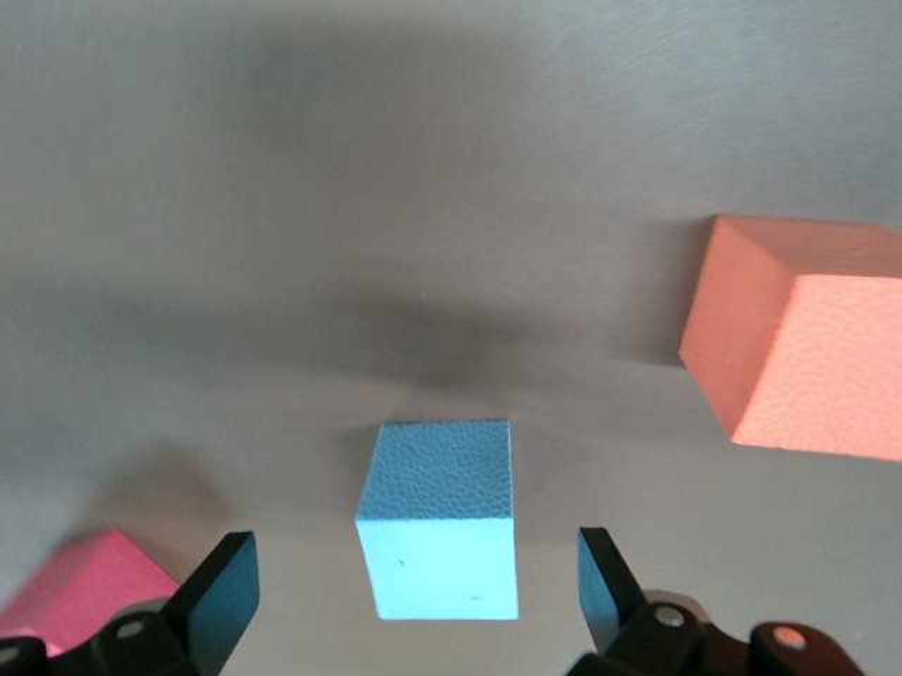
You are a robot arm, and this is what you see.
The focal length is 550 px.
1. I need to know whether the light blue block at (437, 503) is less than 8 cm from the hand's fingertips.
yes
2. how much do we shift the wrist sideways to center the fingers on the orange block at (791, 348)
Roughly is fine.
11 cm to the right
